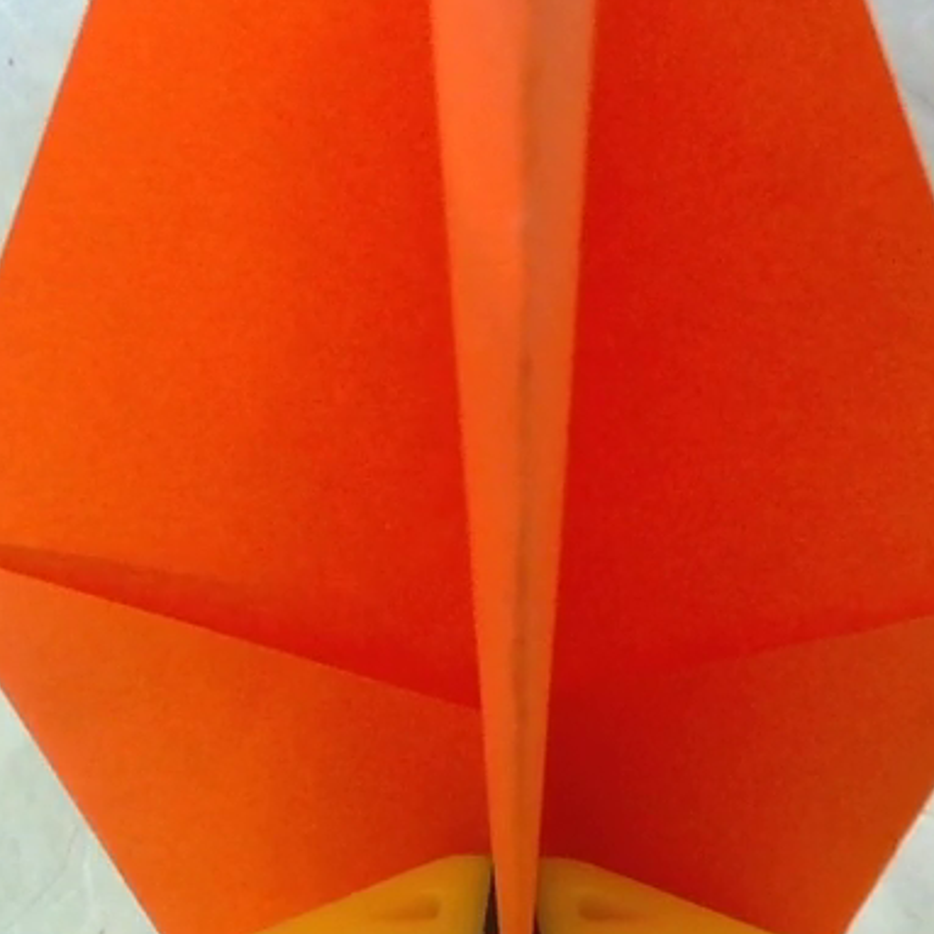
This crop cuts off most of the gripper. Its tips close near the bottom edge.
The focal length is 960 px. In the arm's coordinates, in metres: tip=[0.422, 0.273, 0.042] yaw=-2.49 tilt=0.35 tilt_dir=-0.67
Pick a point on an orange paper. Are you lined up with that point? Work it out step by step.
Orange paper: at (396, 506)
Where the gripper would land: (529, 799)
Offset right in the picture ≈ -0.009 m
Offset up in the picture ≈ 0.039 m
Picture right, in the arm's axes = (cos(yaw), sin(yaw)) = (cos(-2.49), sin(-2.49)) = (-0.795, -0.606)
Picture up, in the arm's axes = (-sin(yaw), cos(yaw)) = (0.606, -0.795)
Move = offset right × picture right + offset up × picture up = -0.009 × (-0.795, -0.606) + 0.039 × (0.606, -0.795) = (0.031, -0.026) m
New position = tip + move = (0.422, 0.273) + (0.031, -0.026) = (0.453, 0.247) m
Distance to move = √(0.031² + (-0.026)²) = 0.040 m
Lined up (within 0.02 m)? 0.040 ≥ 0.02, so no
